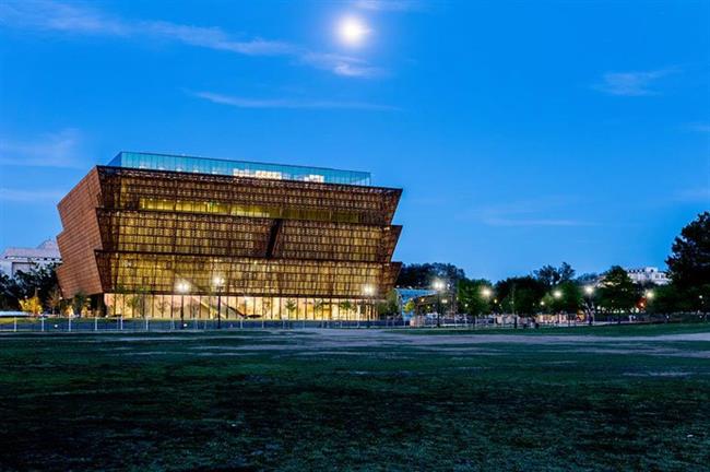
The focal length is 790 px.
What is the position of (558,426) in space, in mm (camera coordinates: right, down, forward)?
(2485, 2326, 9617)

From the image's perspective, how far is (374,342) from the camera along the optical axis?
41.0m

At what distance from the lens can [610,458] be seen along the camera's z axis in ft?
24.9

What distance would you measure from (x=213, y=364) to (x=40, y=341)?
24.3 m

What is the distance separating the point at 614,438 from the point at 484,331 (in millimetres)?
59156

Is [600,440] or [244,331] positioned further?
[244,331]

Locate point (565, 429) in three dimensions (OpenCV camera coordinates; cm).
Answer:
(249, 230, 934)

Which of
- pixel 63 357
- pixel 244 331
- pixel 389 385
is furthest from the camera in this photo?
pixel 244 331

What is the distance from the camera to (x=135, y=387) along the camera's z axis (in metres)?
14.8

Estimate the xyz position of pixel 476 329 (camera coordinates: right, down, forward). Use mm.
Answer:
(12013, 9212, 77750)

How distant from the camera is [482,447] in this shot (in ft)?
26.8

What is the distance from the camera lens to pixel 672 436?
29.0 ft

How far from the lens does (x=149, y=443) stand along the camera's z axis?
27.5 feet

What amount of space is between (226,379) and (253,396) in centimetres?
355

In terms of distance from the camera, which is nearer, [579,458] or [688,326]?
[579,458]

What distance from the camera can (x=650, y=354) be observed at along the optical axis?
26953mm

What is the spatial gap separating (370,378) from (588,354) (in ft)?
42.0

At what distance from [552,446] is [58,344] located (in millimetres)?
33512

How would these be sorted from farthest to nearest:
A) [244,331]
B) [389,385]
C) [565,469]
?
[244,331] → [389,385] → [565,469]

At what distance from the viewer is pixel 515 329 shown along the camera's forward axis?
7519 centimetres

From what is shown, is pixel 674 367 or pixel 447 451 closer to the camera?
pixel 447 451

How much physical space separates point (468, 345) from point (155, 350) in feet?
45.6

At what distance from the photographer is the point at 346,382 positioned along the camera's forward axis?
1573 cm
